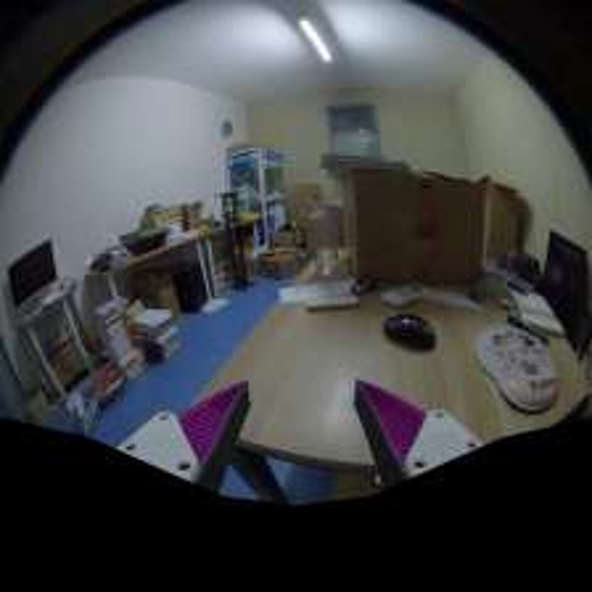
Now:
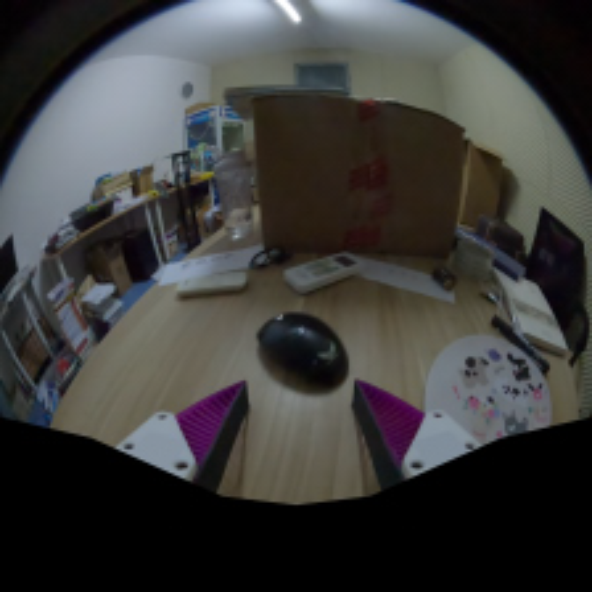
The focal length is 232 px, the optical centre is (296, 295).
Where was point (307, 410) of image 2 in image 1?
[423, 359]
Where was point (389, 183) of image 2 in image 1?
[440, 235]
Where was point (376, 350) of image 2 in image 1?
[446, 333]
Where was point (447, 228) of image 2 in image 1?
[476, 263]
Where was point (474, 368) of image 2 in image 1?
[498, 339]
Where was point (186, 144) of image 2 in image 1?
[228, 183]
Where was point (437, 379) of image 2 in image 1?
[480, 344]
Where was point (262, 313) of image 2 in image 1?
[376, 318]
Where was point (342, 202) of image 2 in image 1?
[411, 249]
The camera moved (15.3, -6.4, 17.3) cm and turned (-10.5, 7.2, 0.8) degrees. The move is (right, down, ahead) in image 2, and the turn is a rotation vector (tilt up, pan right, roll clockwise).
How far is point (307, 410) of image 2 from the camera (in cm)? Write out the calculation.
Same point in image 1: (423, 359)
Lens distortion: too large to triangulate
Depth ≈ 18.8 cm
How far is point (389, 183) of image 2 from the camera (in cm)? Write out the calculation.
Same point in image 1: (440, 235)
Lens distortion: too large to triangulate
Depth ≈ 36.0 cm
